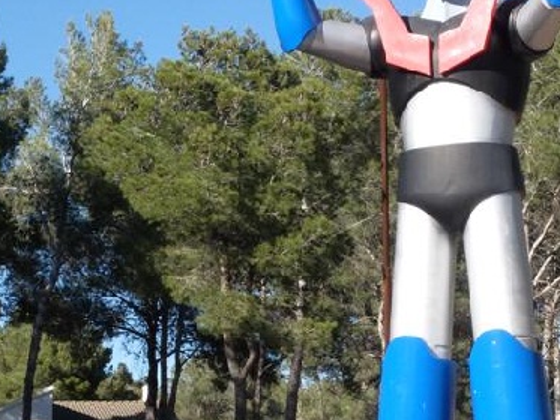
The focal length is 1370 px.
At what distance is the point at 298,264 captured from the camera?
25357 millimetres

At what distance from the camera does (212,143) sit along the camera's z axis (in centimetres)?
2556

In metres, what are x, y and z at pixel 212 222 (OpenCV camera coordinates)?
(-1.26, 0.24, 25.63)

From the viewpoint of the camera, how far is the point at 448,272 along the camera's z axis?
1469cm

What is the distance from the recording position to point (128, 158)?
2683 cm

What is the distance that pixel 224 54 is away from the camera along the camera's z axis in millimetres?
28155

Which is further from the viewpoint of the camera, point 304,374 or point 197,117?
point 304,374

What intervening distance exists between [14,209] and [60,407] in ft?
86.6

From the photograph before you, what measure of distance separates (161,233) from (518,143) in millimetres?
7480

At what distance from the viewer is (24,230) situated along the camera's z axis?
28.4m

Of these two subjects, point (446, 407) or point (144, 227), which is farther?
point (144, 227)

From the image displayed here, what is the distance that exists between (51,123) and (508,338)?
1591 centimetres

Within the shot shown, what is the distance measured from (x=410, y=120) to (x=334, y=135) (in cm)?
1156

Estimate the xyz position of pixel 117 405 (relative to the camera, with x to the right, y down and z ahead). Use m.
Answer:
(-6.46, 7.81, 54.36)

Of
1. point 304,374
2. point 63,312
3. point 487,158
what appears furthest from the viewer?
point 304,374

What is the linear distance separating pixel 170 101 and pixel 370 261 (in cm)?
529

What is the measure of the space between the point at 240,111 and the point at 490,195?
12457 mm

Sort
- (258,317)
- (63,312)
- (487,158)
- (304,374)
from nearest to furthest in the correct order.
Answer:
(487,158) → (258,317) → (63,312) → (304,374)

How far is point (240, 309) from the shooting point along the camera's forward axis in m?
24.8

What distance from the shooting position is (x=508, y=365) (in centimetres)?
1393

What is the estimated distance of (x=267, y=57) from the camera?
28046mm

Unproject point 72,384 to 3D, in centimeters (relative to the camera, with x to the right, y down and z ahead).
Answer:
(-907, 766, 5983)

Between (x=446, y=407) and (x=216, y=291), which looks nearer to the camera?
(x=446, y=407)
